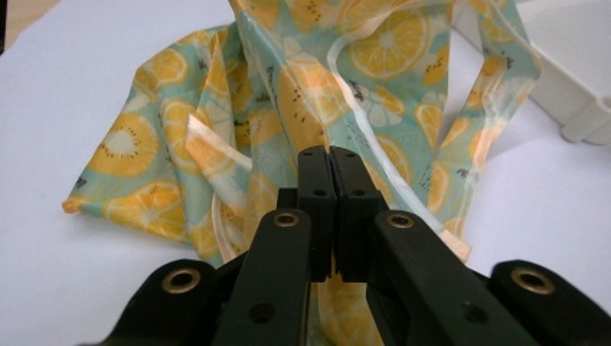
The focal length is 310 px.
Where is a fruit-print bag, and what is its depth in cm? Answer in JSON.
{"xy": [322, 74], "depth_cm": 17.3}
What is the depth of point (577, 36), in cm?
33.0
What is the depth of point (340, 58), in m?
0.193
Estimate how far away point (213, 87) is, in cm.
17.8
